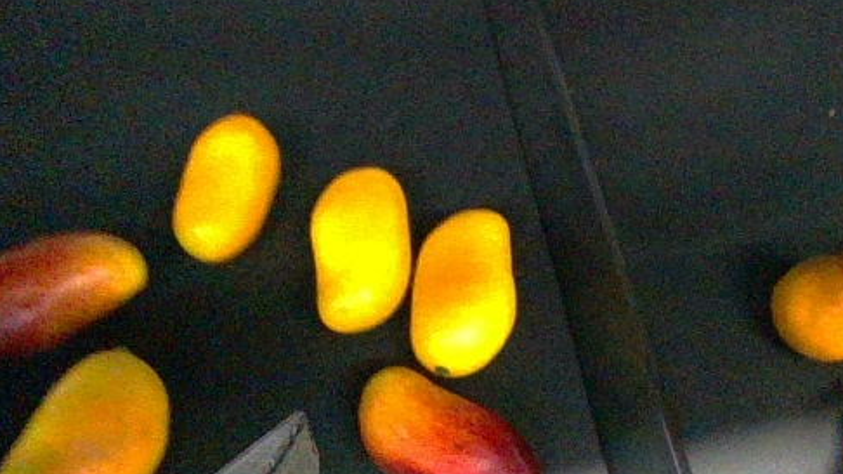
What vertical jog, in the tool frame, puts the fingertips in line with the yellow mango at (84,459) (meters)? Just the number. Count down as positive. 0.183
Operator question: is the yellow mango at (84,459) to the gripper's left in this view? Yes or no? yes
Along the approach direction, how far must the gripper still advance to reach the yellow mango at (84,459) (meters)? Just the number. 0.177
